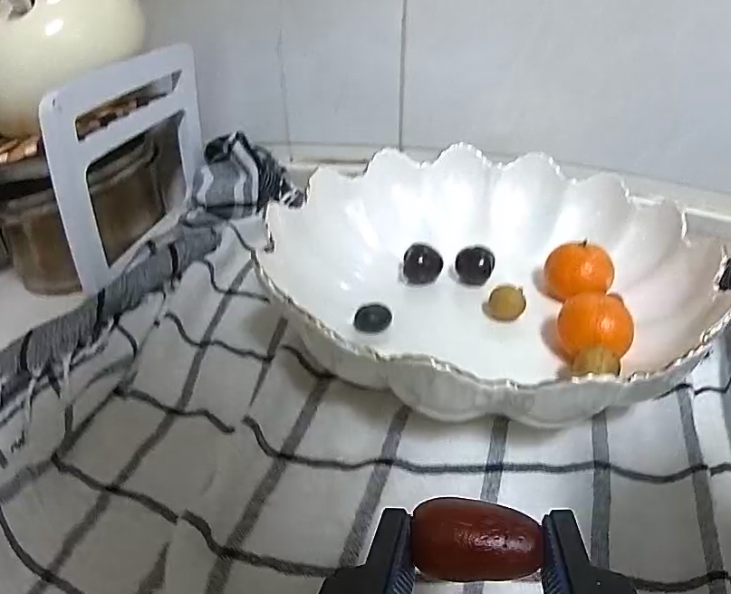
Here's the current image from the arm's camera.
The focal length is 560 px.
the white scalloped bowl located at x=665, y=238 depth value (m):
0.349
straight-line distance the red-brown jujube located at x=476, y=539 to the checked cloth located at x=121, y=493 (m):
0.214
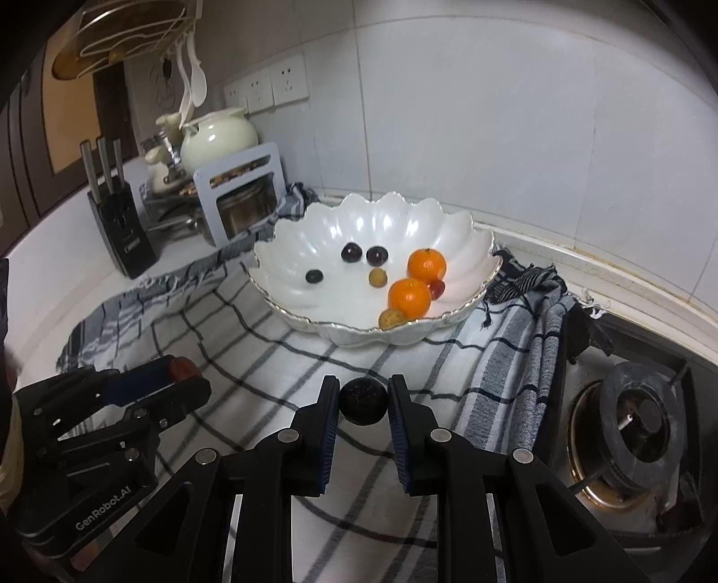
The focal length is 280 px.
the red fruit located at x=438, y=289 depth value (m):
0.301
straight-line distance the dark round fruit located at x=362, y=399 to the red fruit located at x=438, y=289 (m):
0.217
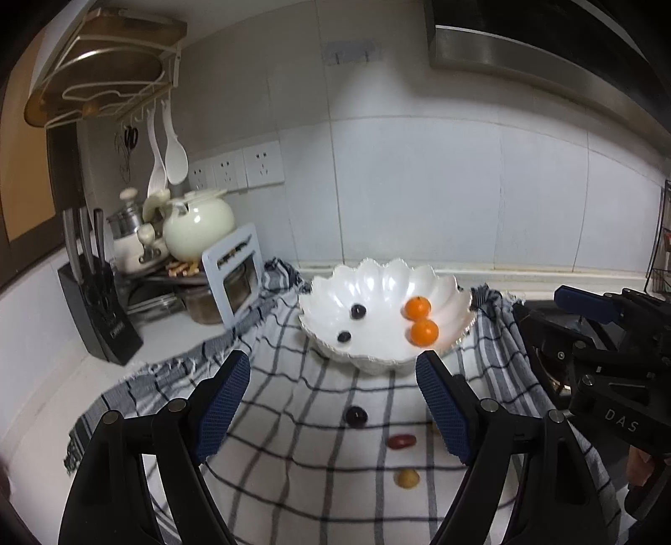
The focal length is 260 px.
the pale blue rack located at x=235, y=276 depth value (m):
0.489
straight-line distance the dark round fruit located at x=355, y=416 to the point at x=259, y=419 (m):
0.127
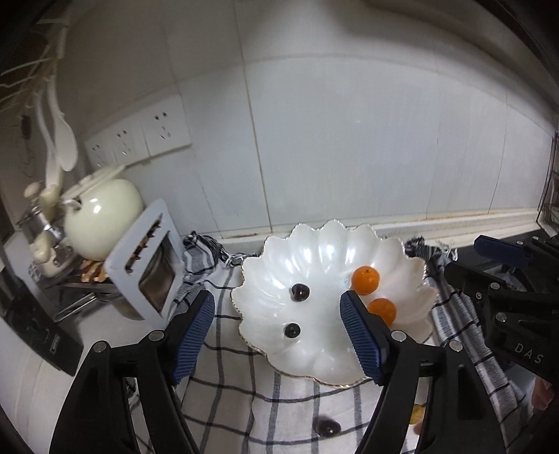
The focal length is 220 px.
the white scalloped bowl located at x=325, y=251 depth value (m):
0.380
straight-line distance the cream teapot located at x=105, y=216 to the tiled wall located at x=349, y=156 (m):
0.397
